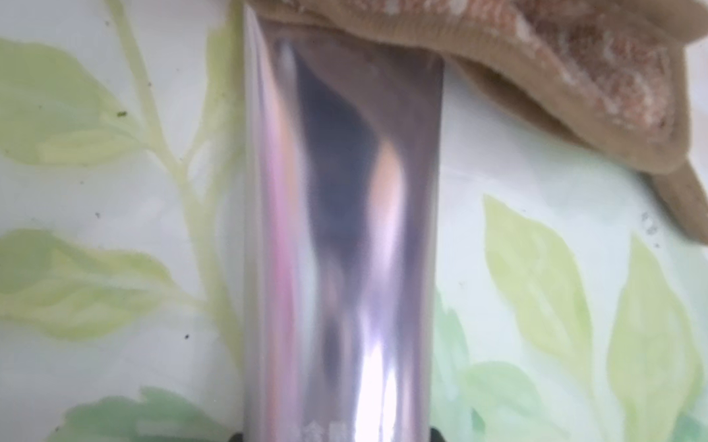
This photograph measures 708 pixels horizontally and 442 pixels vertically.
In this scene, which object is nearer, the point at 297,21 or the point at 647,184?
the point at 297,21

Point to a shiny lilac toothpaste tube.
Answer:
(341, 251)

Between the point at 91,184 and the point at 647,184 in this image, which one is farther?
the point at 647,184

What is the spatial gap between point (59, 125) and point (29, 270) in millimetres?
30

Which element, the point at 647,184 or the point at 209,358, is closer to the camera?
the point at 209,358

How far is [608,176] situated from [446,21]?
0.06 meters

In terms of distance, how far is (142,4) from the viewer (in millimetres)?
102

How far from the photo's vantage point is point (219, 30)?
104 mm

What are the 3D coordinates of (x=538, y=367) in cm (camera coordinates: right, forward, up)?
(4.4, 10.9, -3.3)

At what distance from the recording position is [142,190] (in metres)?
0.10

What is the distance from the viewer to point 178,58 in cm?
10.2

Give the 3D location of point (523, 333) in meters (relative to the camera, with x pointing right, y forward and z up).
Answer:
(0.041, 0.109, -0.025)

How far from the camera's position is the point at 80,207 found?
0.10 metres

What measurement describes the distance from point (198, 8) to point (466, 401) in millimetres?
107

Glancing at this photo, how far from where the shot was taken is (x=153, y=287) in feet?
0.32

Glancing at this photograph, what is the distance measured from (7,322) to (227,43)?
0.07 meters

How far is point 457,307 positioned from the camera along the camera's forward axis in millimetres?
107

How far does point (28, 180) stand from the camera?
0.10 m
